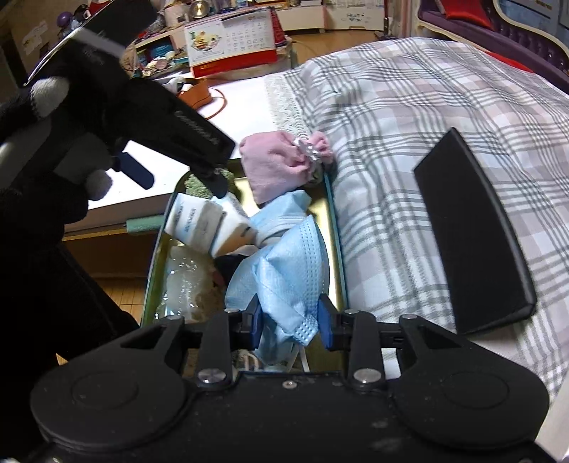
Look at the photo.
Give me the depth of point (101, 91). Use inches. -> About 3.9 in.
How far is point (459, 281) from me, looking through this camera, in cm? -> About 15.7 cm.
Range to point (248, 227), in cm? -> About 25.5 cm.
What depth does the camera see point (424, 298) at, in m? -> About 0.168 m.
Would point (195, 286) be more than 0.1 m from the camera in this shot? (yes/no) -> Yes.
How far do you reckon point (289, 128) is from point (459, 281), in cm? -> About 37.4 cm.
